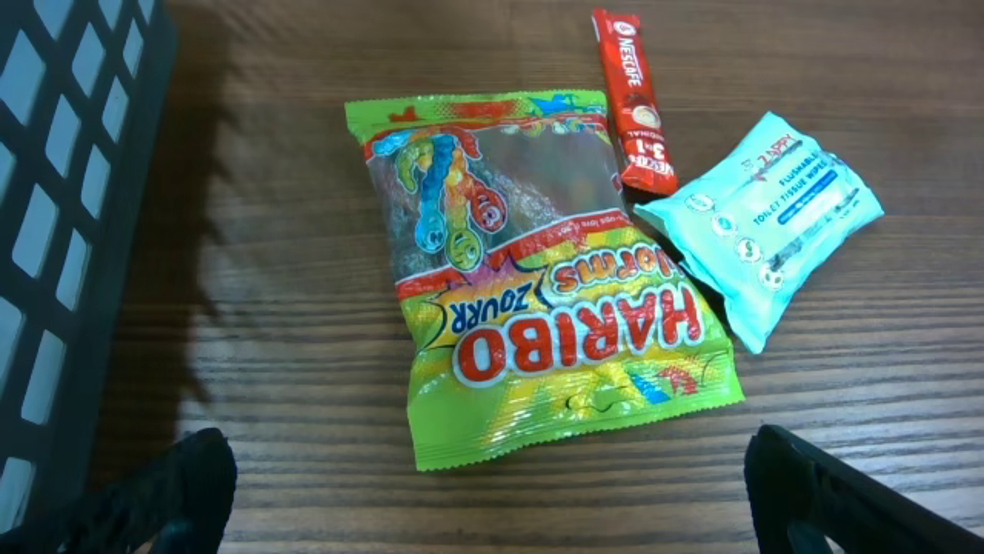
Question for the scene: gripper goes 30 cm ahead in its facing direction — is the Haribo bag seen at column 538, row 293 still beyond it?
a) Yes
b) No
b)
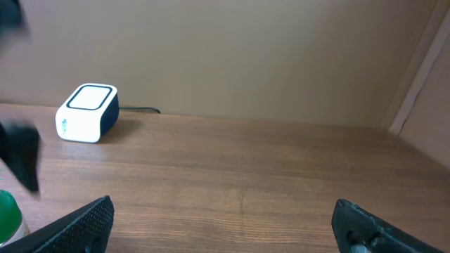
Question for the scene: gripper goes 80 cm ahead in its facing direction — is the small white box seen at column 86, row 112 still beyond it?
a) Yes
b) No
b)
